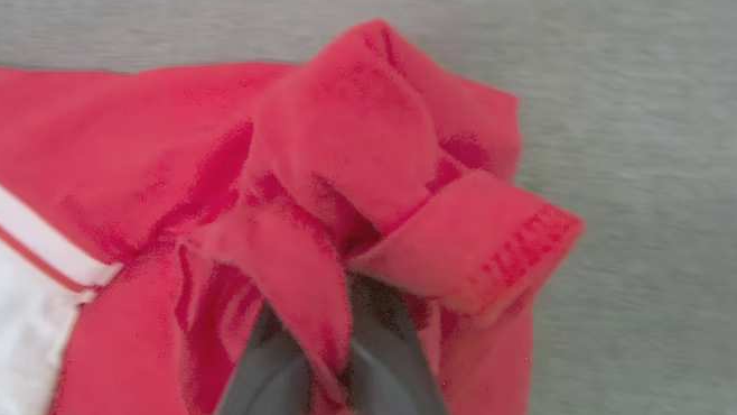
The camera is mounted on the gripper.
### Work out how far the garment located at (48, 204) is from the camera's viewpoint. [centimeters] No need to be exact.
18 cm

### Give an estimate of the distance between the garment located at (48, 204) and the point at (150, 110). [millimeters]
48 mm

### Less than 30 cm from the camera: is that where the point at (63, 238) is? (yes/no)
Yes

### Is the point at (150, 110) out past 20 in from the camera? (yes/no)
No

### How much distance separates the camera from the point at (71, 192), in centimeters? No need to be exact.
18 cm

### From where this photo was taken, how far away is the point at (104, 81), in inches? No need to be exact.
8 in

